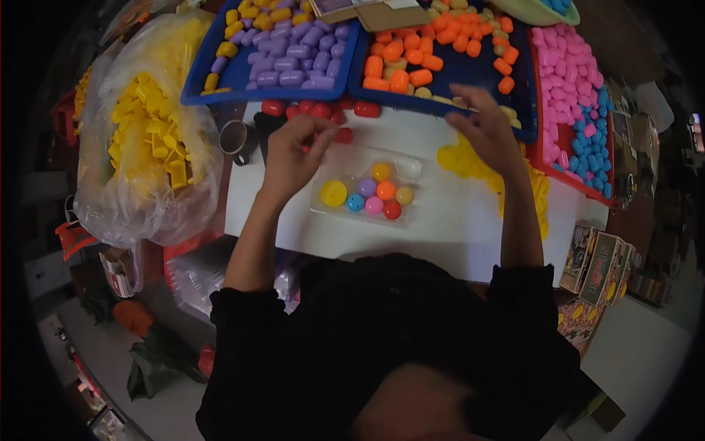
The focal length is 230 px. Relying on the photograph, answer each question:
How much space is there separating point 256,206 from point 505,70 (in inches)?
22.41

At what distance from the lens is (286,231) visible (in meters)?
0.410

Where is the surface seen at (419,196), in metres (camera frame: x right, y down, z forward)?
(0.097, -0.043, 0.412)

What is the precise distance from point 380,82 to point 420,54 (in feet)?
0.390

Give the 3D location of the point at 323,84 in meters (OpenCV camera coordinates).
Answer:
(-0.073, -0.224, 0.323)

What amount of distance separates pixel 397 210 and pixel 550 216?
1.386 ft

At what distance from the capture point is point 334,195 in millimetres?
355

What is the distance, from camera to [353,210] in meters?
0.373

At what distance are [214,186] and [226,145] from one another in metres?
0.090

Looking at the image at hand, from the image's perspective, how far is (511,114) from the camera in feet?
1.206

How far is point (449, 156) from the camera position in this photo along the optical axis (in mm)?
395

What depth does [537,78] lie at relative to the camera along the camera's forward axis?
0.312 m

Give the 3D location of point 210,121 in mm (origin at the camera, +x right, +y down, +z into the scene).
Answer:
(-323, -202, 348)

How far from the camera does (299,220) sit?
40.3 cm

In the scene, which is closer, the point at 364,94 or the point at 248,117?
the point at 364,94

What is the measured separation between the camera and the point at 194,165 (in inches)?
14.24

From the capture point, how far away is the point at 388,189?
1.224ft

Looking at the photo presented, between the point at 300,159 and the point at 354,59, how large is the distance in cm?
22.0

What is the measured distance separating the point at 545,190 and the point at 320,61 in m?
0.543
